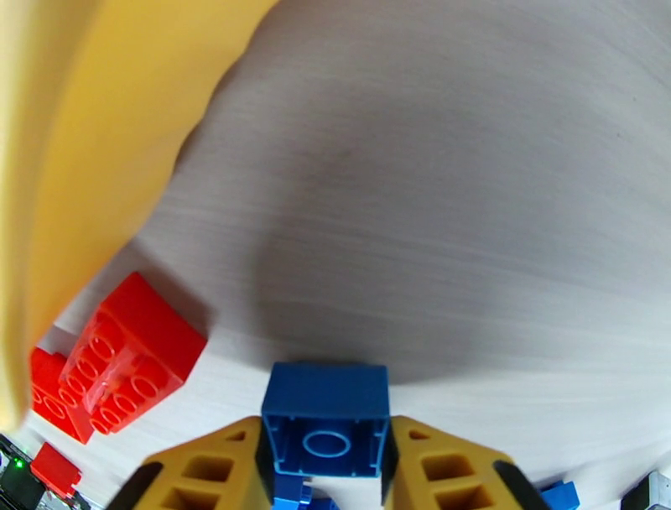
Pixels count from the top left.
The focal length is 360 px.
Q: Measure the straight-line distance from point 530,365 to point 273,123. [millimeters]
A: About 102 millimeters, straight-line.
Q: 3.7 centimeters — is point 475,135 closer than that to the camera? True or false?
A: False.
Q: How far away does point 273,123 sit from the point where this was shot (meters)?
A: Point 273,123 sits about 0.072 meters away.
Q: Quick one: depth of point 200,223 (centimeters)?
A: Its depth is about 8.4 centimeters.
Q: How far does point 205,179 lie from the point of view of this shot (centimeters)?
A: I'd estimate 7.9 centimeters.
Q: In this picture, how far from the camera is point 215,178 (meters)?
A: Depth: 0.078 meters.
